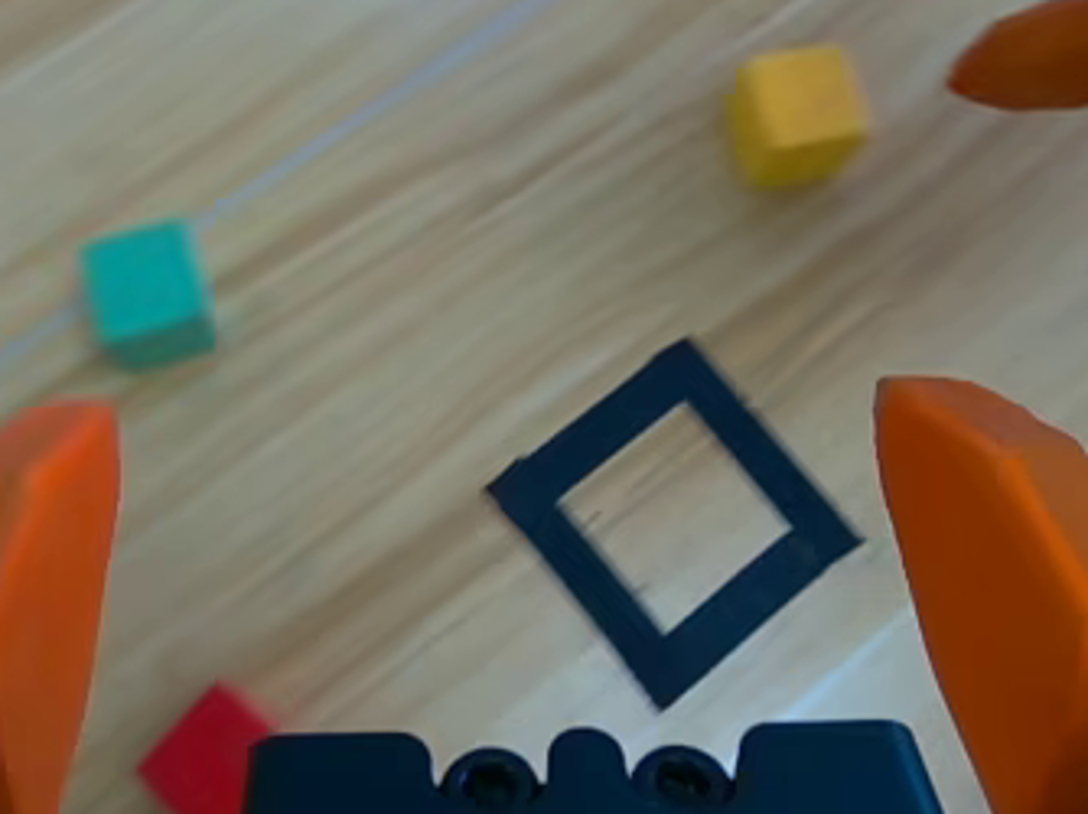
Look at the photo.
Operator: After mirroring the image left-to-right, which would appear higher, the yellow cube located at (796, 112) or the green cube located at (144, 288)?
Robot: The yellow cube
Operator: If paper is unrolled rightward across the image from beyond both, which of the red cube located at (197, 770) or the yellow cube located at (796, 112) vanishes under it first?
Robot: The red cube
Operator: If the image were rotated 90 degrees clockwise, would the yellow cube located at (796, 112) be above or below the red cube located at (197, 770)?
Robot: Below
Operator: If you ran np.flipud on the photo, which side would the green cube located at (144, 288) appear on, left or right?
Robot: Left
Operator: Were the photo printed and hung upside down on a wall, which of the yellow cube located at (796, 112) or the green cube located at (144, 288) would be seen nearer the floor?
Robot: The yellow cube
